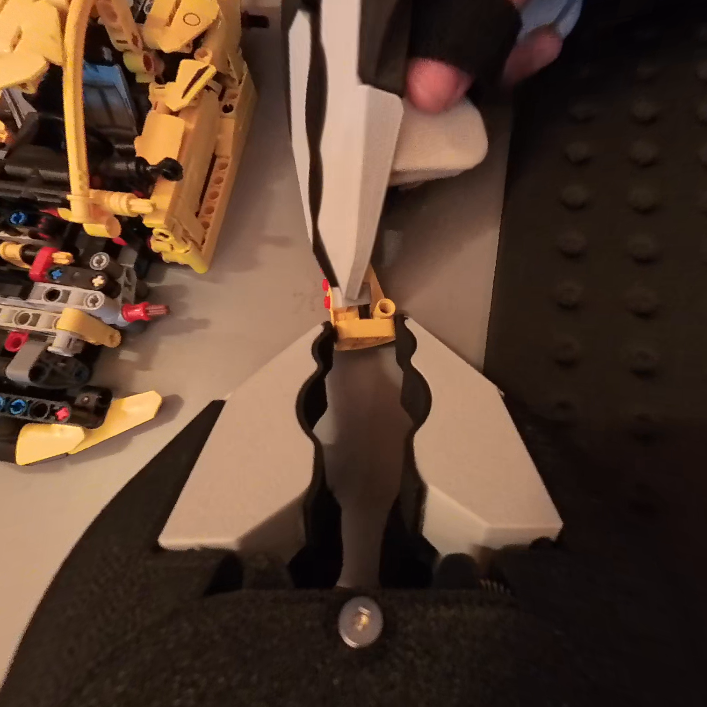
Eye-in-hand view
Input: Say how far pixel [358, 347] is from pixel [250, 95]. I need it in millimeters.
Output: 141
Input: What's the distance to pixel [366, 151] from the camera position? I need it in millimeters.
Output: 112
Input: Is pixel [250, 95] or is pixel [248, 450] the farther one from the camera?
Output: pixel [250, 95]
